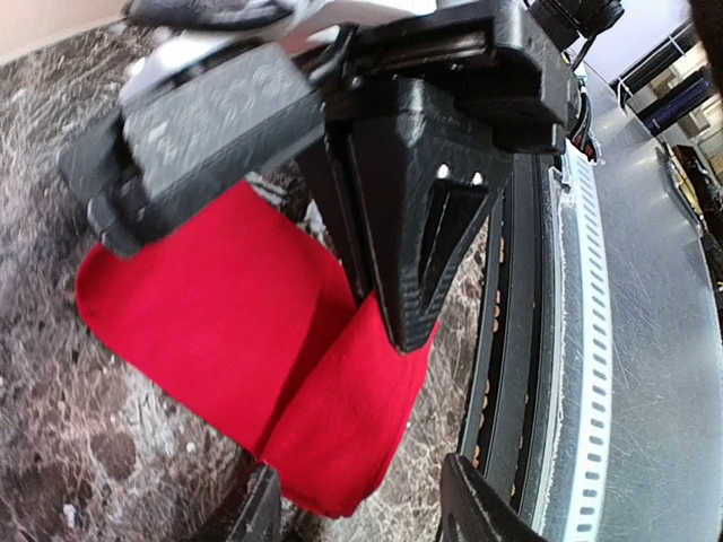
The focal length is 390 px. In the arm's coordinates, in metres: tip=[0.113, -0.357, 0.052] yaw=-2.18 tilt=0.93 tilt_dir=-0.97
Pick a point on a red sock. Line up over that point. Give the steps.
Red sock: pixel (234, 313)
Going straight down, the gripper lands at: (326, 469)
Error right in the image ≈ -0.031 m
Error up in the image ≈ 0.053 m
Image right, in the arm's axes = (cos(yaw), sin(yaw)) = (cos(-2.18), sin(-2.18)) = (-0.572, -0.820)
Image up, in the arm's axes = (-sin(yaw), cos(yaw)) = (0.820, -0.572)
Move = error right × image right + error up × image up = -0.031 × (-0.572, -0.820) + 0.053 × (0.820, -0.572) = (0.061, -0.005) m
New position = tip + move = (0.113, -0.357) + (0.061, -0.005) = (0.174, -0.362) m
Distance to move = √(0.061² + (-0.005)²) = 0.061 m
Lined up before the move (within 0.02 m)? 0.061 ≥ 0.02, so no
